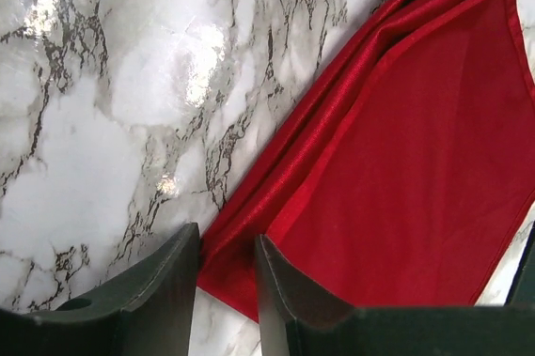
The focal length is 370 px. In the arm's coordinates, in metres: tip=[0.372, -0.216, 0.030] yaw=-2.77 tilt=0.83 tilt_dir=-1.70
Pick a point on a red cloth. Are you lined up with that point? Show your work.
Red cloth: pixel (391, 187)
Where the gripper would land, going straight down: (214, 239)
Offset right in the picture ~ 0.108 m
Offset up in the picture ~ 0.015 m
Picture right, in the arm's axes = (cos(yaw), sin(yaw)) = (cos(-2.77), sin(-2.77)) = (-0.932, -0.363)
Picture up, in the arm's axes = (-sin(yaw), cos(yaw)) = (0.363, -0.932)
Move = offset right * picture right + offset up * picture up = 0.108 * (-0.932, -0.363) + 0.015 * (0.363, -0.932) = (-0.095, -0.053) m
Target = tip + move = (0.372, -0.216) + (-0.095, -0.053) = (0.277, -0.269) m
Length of the move = sqrt((-0.095)**2 + (-0.053)**2) = 0.109 m
Lined up (within 0.02 m)? 0.109 >= 0.02, so no
